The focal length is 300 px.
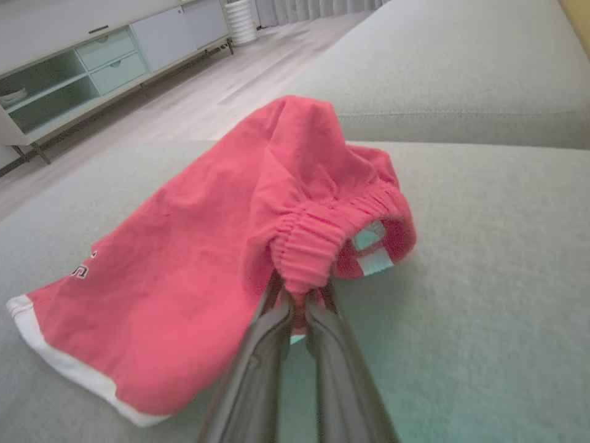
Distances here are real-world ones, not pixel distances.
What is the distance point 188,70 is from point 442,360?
10.784 ft

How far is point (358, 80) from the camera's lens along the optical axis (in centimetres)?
55.4

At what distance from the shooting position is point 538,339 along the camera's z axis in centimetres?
13.7

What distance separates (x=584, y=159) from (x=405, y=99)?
0.280m

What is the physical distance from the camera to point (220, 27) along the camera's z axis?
283.0 cm

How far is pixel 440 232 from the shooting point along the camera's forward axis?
203mm

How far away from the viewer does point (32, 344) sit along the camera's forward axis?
0.198 metres

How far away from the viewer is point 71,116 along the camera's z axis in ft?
6.229

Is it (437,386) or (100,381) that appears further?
(100,381)

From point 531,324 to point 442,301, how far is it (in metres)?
0.042

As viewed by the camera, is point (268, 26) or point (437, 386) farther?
point (268, 26)

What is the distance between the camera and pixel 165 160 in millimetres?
435

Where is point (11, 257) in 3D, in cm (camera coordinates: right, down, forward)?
(-32.4, 4.1, 33.4)

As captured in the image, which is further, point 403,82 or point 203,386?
point 403,82

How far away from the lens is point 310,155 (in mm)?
142

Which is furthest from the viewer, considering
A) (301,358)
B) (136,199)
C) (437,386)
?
(136,199)

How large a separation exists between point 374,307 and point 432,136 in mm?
373

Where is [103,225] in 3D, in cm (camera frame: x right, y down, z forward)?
(-20.7, 0.4, 32.5)

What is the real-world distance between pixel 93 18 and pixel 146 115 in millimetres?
904

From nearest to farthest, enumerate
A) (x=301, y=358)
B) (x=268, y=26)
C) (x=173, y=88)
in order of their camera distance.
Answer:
(x=301, y=358), (x=173, y=88), (x=268, y=26)

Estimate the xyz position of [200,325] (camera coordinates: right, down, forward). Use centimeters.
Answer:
(-4.8, 5.2, 14.9)

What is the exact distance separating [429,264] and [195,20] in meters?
3.051

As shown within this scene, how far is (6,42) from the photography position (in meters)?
1.821
